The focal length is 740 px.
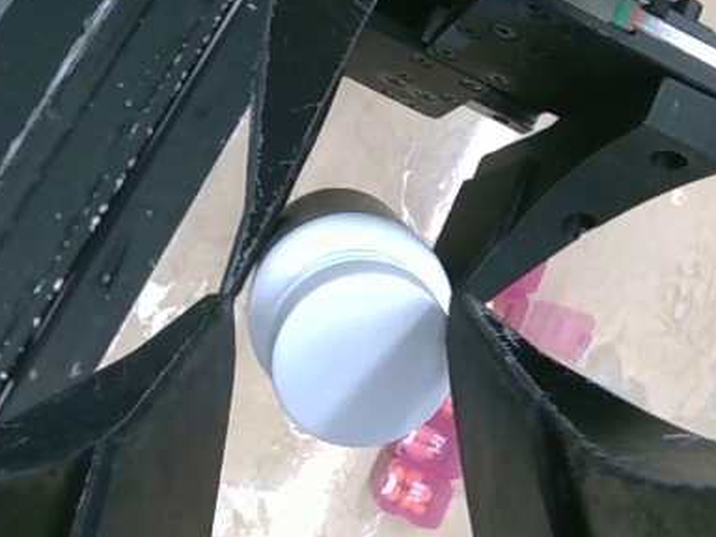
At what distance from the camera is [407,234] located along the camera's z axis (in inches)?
6.94

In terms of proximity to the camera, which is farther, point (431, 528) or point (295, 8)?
point (431, 528)

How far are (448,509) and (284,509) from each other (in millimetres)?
95

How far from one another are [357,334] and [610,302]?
34.5 centimetres

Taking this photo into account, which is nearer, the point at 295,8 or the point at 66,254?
the point at 295,8

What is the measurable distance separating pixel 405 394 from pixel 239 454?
0.952 feet

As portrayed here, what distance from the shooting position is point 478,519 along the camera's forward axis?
0.378 feet

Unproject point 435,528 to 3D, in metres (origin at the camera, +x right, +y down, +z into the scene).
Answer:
(0.045, 0.150, 0.435)

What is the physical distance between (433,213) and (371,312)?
30.3cm

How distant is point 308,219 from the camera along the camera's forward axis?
0.590ft

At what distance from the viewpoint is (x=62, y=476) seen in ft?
0.205

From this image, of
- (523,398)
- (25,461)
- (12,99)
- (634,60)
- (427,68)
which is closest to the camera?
(25,461)

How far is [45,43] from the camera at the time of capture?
0.417 metres

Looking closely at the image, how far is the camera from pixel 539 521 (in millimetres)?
78

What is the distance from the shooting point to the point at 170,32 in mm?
431

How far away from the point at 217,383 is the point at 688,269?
1.349 ft

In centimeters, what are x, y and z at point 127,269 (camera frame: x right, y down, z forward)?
(-13.3, 0.0, 42.3)

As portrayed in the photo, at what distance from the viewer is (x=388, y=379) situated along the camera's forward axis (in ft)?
0.505

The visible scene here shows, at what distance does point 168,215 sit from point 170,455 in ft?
1.136

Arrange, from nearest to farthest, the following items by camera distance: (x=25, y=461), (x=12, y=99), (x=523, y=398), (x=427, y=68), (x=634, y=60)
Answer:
(x=25, y=461) < (x=523, y=398) < (x=634, y=60) < (x=427, y=68) < (x=12, y=99)

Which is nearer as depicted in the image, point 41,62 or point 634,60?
point 634,60

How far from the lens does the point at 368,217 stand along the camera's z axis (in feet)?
0.578

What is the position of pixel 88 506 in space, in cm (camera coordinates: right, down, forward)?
(-2.5, 2.2, 6.8)
